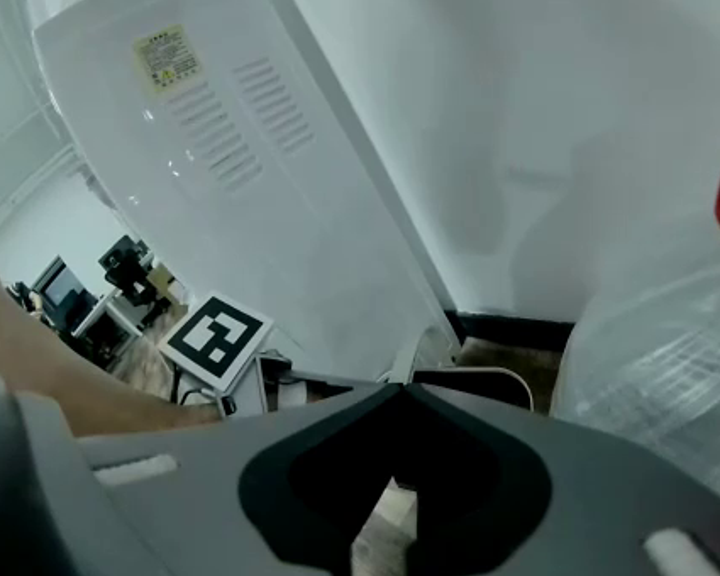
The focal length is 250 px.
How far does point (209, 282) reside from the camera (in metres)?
0.26

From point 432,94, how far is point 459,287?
333 mm

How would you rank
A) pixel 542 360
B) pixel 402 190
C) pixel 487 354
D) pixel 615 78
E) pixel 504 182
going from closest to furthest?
1. pixel 615 78
2. pixel 504 182
3. pixel 402 190
4. pixel 542 360
5. pixel 487 354

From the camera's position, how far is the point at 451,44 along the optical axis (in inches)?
7.07

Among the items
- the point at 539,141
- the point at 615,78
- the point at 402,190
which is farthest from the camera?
the point at 402,190

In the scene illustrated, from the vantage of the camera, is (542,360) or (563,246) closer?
(563,246)

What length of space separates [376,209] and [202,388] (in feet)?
0.98

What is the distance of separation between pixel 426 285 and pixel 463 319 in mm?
136

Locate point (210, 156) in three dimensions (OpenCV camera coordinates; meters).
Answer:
(-0.155, -0.127, 0.231)

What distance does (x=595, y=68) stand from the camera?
0.11 m

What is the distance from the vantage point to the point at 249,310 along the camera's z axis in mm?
188

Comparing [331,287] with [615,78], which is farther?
[331,287]

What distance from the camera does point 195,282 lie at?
253 mm

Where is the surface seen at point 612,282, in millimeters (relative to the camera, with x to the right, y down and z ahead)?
(336, -1, 243)

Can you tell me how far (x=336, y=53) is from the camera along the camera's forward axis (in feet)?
0.84

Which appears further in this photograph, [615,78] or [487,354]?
[487,354]

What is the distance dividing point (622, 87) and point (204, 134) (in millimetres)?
397

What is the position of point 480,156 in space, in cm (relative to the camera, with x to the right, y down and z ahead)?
(13.7, -15.5, 25.4)

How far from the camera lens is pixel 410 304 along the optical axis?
43.5 cm

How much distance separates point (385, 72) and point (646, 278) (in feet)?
1.39

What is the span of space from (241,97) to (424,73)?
7.92 inches

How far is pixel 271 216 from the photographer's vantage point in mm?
281

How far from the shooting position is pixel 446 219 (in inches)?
14.08
